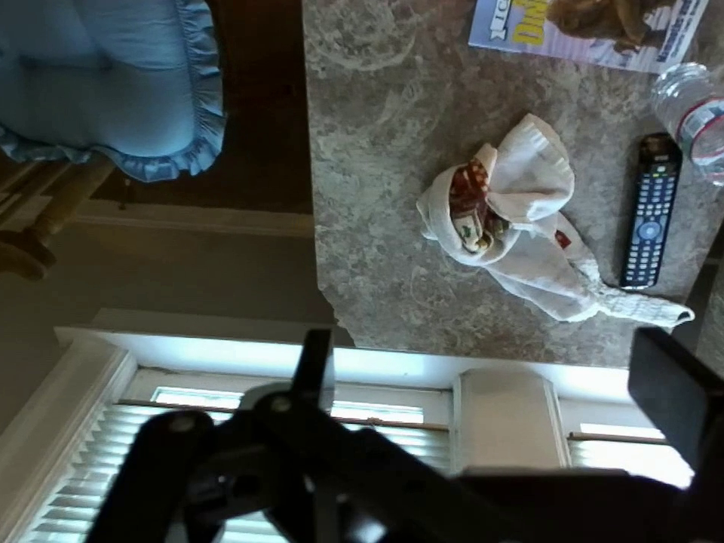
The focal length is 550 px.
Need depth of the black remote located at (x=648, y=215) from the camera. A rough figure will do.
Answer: 26 in
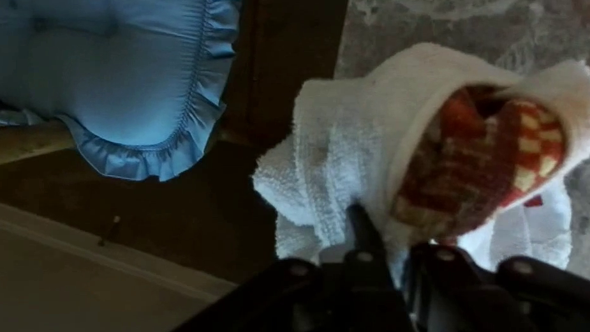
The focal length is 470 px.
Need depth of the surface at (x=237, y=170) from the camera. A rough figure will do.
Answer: 39 in
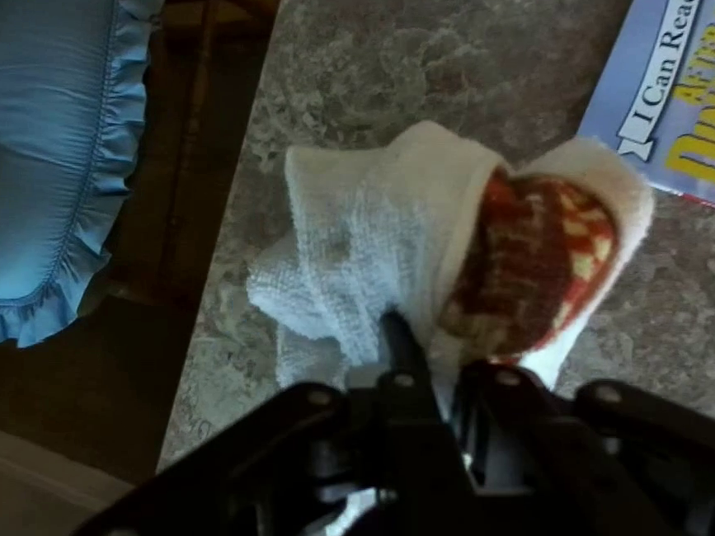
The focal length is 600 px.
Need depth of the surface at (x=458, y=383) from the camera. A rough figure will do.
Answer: 6 in
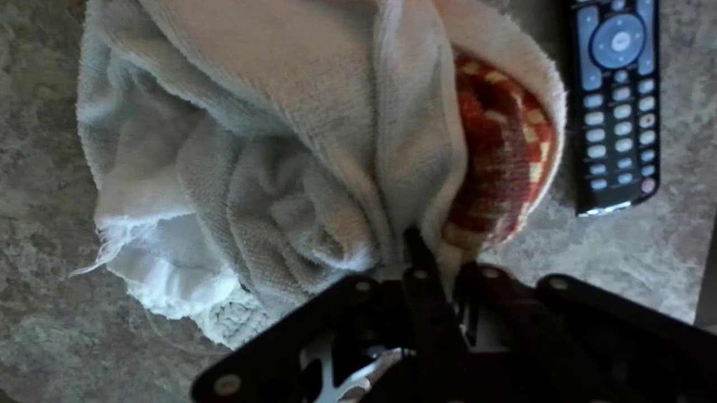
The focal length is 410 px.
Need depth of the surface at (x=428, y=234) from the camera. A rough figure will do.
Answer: 6 in
